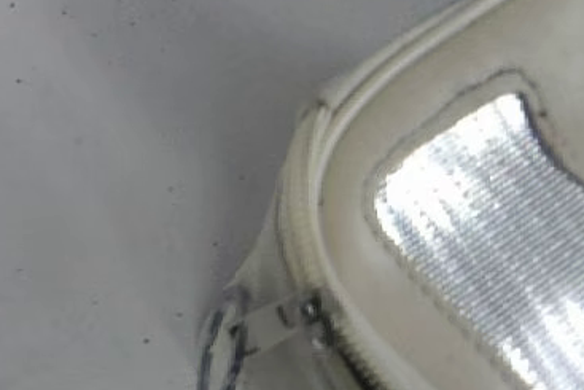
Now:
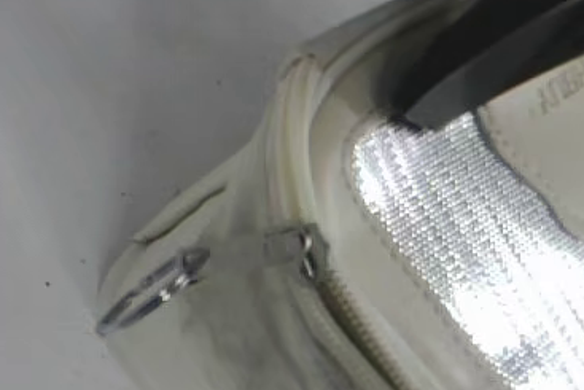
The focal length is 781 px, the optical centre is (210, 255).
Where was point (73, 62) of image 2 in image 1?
[156, 120]
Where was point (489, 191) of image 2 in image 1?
[556, 215]
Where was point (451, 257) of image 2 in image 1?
[509, 298]
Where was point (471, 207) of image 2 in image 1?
[534, 236]
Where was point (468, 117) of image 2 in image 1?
[526, 130]
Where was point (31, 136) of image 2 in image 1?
[119, 198]
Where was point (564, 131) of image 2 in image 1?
out of view
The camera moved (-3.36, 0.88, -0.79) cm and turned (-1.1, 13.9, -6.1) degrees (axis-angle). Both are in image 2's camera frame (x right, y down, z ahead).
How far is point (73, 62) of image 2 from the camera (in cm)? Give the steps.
Same point in image 1: (156, 120)
Lens distortion: small
With the camera's turn undone = (156, 120) rotated by (1.1, -13.9, 6.1) degrees = (-25, 82)
Parallax in x = -25 - 73 = -98 px
Pixels from centre = -25 - 210 = -235 px
Depth = (focal length · move right - pixels from centre · move ahead) / parallax = (781 · (-3.36) - (-235) · (-0.79)) / (-98) = (-2624.16 - 185.65) / (-98) = -2809.81 / (-98) = 28.7 cm
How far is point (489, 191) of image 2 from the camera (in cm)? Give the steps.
Same point in image 1: (556, 215)
Lens distortion: small
With the camera's turn undone = (556, 215) rotated by (1.1, -13.9, 6.1) degrees = (351, 228)
Parallax in x = 351 - 489 = -138 px
Pixels from centre = 351 - 210 = 141 px
Depth = (focal length · move right - pixels from centre · move ahead) / parallax = (781 · (-3.36) - 141 · (-0.79)) / (-138) = (-2624.16 - (-111.39)) / (-138) = -2512.77 / (-138) = 18.2 cm
